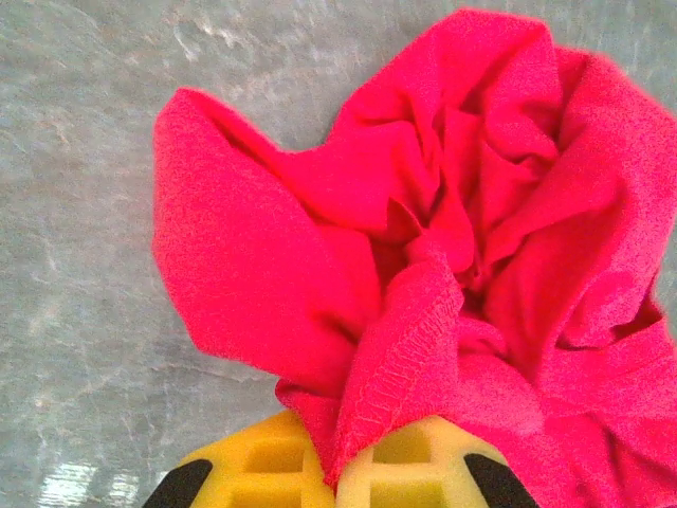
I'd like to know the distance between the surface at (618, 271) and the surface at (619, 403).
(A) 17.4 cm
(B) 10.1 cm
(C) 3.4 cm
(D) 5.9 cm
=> B
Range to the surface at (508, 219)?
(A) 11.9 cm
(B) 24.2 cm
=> B
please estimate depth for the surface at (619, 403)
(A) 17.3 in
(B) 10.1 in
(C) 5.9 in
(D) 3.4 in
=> B
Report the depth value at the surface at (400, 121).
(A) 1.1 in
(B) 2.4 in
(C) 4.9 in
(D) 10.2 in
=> D
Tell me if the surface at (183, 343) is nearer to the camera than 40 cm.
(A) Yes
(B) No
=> A
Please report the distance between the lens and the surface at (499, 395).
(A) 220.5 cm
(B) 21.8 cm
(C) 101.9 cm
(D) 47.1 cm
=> B
